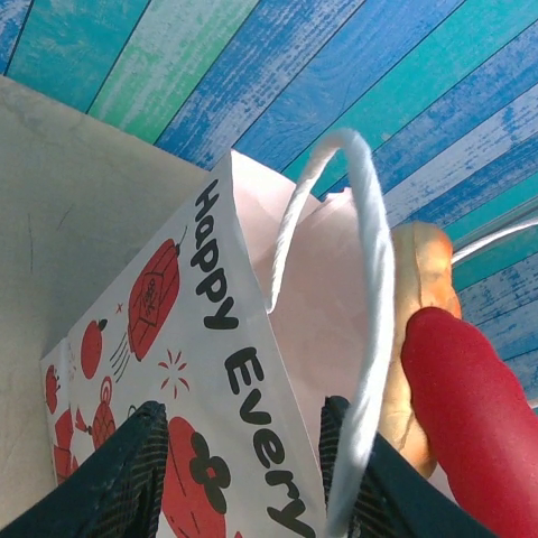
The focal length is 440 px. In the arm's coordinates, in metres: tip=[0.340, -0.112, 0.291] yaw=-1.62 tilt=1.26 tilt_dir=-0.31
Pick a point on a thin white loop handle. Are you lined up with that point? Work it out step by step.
Thin white loop handle: at (360, 423)
Going straight down, the gripper lands at: (244, 421)
Offset right in the image ≈ 0.002 m
Offset up in the image ≈ -0.008 m
Image right, in the arm's axes = (cos(yaw), sin(yaw)) = (cos(-1.62), sin(-1.62)) = (-0.049, -0.999)
Image up, in the arm's axes = (-sin(yaw), cos(yaw)) = (0.999, -0.049)
Move = offset right × image right + offset up × image up = 0.002 × (-0.049, -0.999) + (-0.008) × (0.999, -0.049) = (-0.008, -0.002) m
Goal = tip + move = (0.340, -0.112) + (-0.008, -0.002) = (0.332, -0.114) m
Length of the move = √((-0.008)² + (-0.002)²) = 0.008 m
Lined up (within 0.02 m)? 0.008 < 0.02, so yes
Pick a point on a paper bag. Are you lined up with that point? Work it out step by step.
Paper bag: at (178, 336)
Going straight down, the gripper lands at: (244, 421)
Offset right in the image ≈ 0.019 m (measured parallel to the ground, though from here the point appears left of the landing spot)
Offset up in the image ≈ 0.061 m
Image right, in the arm's axes = (cos(yaw), sin(yaw)) = (cos(-1.62), sin(-1.62)) = (-0.049, -0.999)
Image up, in the arm's axes = (-sin(yaw), cos(yaw)) = (0.999, -0.049)
Move = offset right × image right + offset up × image up = 0.019 × (-0.049, -0.999) + 0.061 × (0.999, -0.049) = (0.060, -0.022) m
Goal = tip + move = (0.340, -0.112) + (0.060, -0.022) = (0.400, -0.134) m
Length of the move = √(0.060² + (-0.022)²) = 0.064 m
Lined up (within 0.02 m)? 0.064 ≥ 0.02, so no
